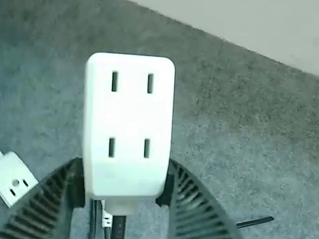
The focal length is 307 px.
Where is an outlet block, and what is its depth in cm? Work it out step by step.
Pixel: (129, 120)
Edge pixels: (125, 196), (130, 54)
Size in the image = √((130 − 125)² + (196 − 54)²) = 142 px
Real size ≈ 5.2 cm
Depth = focal length × real size ÷ size in the image = 307 × 5.2 ÷ 142 = 11.2 cm
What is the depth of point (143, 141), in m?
0.112
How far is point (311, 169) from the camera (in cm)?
34.3
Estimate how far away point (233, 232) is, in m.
0.089
